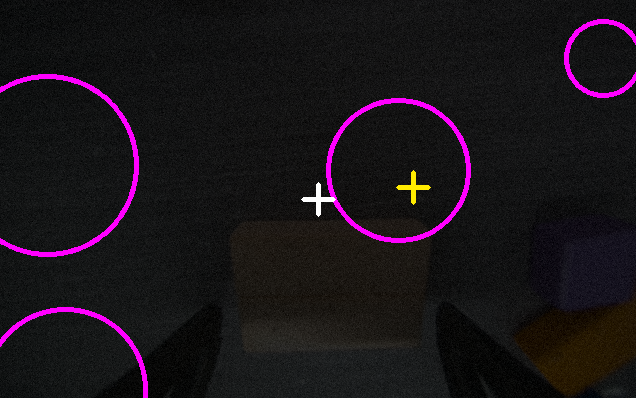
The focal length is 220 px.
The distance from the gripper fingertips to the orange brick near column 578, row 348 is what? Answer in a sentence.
The straight-line distance between the gripper tips and the orange brick near column 578, row 348 is 0.109 m.
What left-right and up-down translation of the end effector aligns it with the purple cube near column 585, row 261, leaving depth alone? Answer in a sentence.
Getting the TCP in line with the purple cube near column 585, row 261 takes 0.100 m to the right and 0.027 m up.
